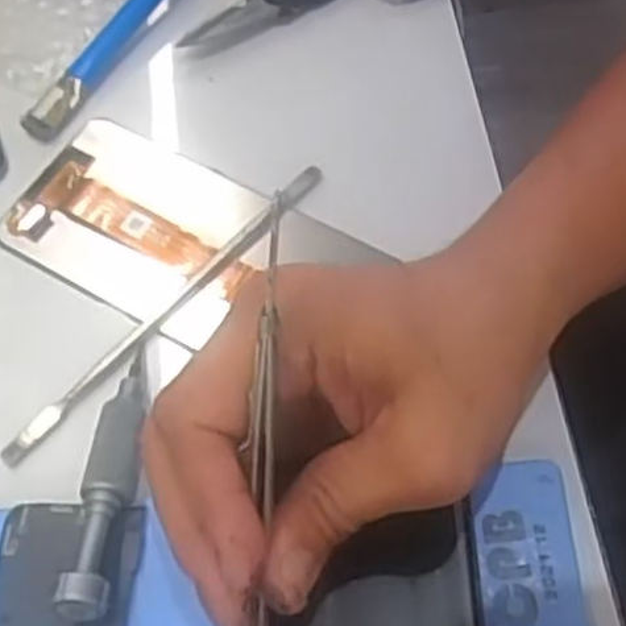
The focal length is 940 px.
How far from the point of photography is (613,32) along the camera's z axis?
1379 millimetres

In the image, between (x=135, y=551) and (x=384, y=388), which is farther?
(x=135, y=551)

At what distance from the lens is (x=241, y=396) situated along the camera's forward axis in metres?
0.264

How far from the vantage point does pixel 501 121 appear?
1313 mm

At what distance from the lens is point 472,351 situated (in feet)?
0.908

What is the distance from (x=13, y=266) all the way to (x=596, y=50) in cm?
118.2

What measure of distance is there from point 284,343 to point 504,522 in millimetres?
111

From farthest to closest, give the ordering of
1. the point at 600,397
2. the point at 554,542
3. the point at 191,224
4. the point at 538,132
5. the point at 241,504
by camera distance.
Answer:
the point at 538,132, the point at 600,397, the point at 191,224, the point at 554,542, the point at 241,504

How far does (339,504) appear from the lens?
27.8cm

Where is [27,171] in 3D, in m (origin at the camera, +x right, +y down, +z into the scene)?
(-0.123, -0.062, 0.412)

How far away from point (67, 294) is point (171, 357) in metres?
0.052

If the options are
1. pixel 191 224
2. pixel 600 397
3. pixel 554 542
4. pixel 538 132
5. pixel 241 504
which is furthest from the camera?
pixel 538 132

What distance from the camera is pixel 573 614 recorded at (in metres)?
0.310

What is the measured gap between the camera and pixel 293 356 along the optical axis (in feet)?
0.871

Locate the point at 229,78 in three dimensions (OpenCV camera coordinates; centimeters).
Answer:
(-3.8, -10.7, 42.5)

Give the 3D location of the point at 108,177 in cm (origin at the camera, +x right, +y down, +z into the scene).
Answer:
(-8.5, -5.8, 39.9)

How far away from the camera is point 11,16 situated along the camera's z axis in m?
0.446

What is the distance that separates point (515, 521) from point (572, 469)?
0.099ft

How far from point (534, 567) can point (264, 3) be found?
0.271 meters

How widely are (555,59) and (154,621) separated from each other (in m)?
1.211

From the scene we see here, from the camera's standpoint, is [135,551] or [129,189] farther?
[129,189]

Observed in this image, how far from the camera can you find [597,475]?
518mm

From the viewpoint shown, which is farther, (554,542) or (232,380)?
(554,542)
